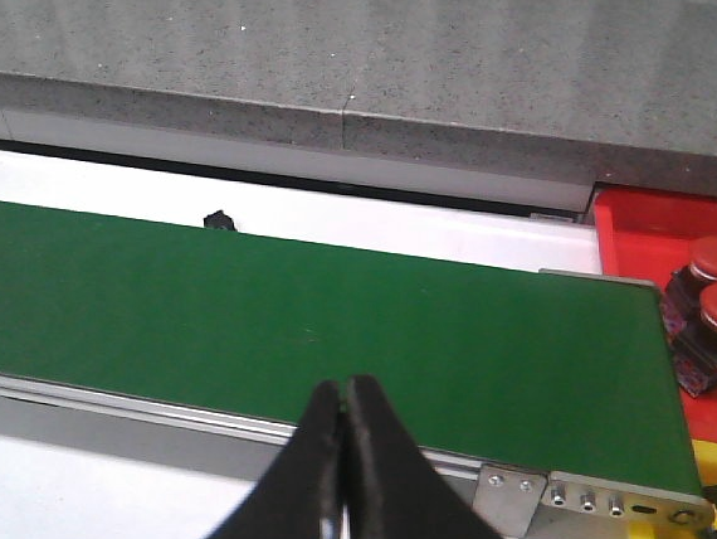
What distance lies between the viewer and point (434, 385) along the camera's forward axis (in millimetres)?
353

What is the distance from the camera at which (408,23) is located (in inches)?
25.54

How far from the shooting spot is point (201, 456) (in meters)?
0.391

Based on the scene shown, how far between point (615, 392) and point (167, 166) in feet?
1.516

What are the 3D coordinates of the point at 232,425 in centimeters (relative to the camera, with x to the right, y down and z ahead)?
(-6.9, 8.4, 33.8)

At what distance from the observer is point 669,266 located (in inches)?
20.31

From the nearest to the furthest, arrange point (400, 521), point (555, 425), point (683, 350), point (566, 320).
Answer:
point (400, 521)
point (555, 425)
point (566, 320)
point (683, 350)

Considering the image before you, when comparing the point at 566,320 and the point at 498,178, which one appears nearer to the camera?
the point at 566,320

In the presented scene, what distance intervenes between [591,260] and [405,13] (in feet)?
1.103

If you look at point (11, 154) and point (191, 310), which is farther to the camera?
point (11, 154)

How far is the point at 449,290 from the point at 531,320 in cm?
5.4

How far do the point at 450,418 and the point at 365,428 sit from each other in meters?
0.257

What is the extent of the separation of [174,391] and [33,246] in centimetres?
17.6

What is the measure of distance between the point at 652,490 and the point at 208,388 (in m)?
0.233

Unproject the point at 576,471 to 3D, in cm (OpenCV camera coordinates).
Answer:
(10.9, 10.1, 31.7)

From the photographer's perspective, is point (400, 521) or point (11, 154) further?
point (11, 154)

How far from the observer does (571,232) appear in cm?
55.2

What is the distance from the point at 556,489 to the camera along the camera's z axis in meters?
0.316

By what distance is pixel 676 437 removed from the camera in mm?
333

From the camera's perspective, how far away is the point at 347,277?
0.412 meters

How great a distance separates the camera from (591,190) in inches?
21.02

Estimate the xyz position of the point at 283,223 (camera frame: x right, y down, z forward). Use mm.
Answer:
(-68, -42, 561)

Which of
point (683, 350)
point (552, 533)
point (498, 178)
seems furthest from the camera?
point (498, 178)
